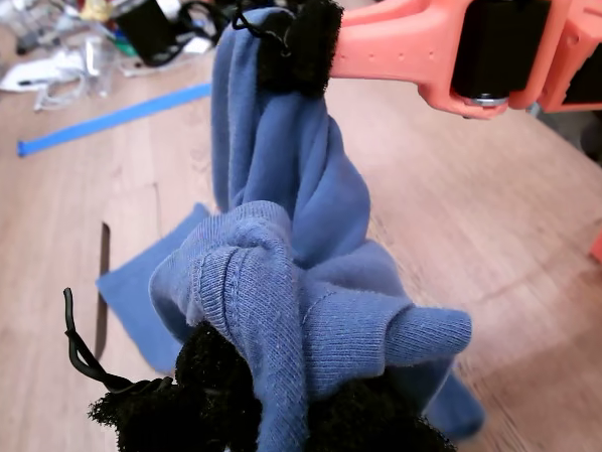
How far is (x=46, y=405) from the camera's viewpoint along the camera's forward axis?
1.274ft

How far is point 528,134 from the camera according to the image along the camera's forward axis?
0.495 metres

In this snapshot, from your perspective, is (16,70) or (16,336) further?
(16,70)

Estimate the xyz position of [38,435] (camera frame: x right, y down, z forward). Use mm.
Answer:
(-276, 220, 370)

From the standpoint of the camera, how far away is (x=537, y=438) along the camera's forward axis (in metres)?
0.287

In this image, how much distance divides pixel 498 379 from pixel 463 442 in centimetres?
6.6

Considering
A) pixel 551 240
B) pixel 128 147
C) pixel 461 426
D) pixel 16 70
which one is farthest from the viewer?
pixel 16 70

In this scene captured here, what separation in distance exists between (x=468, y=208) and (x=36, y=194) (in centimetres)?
70.6

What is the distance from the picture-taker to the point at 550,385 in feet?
1.017

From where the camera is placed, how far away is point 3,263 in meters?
0.537

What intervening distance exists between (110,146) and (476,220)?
2.112ft

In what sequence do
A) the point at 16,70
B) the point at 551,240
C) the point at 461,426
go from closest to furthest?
the point at 461,426
the point at 551,240
the point at 16,70

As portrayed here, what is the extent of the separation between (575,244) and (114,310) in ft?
1.807

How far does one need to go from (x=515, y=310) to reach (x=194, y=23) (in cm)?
90.2

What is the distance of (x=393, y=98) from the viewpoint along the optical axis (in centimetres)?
60.1

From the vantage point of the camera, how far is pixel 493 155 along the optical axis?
485 millimetres

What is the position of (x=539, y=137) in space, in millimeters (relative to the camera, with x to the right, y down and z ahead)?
(335, -125, 489)

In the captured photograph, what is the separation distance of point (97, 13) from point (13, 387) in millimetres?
849

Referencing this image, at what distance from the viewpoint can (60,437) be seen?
36.4 centimetres

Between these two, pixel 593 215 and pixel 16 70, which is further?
pixel 16 70

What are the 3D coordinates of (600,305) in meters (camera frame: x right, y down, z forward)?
(0.298, 0.079, 0.346)

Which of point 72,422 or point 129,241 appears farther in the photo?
point 129,241

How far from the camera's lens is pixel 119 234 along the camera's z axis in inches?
20.68
